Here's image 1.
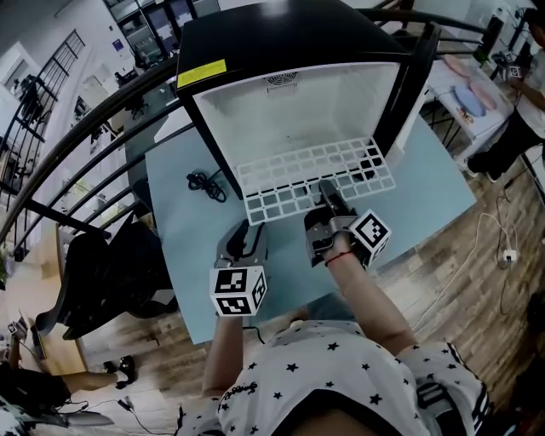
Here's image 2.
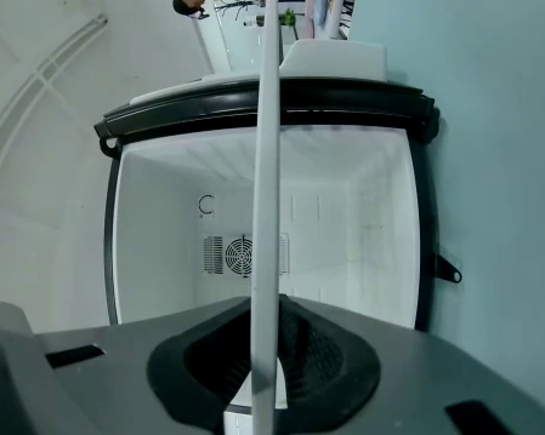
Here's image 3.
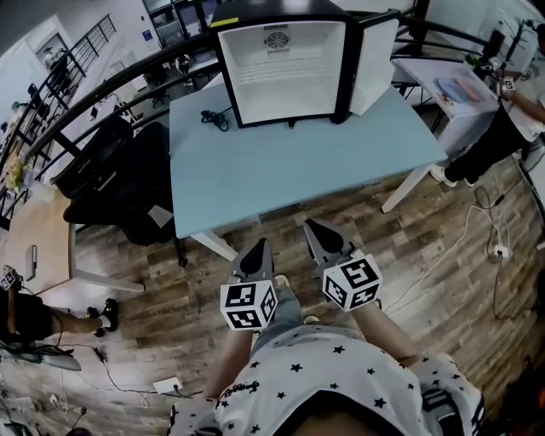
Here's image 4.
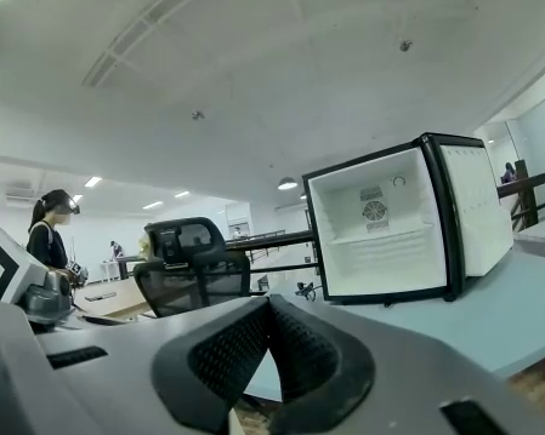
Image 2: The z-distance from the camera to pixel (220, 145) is 23.6 cm.
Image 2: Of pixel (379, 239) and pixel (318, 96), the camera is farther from pixel (379, 239).
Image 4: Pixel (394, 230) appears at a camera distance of 64.8 cm.
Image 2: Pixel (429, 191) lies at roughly 19.4 cm from the camera.
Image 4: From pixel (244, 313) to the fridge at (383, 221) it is 74.0 cm.
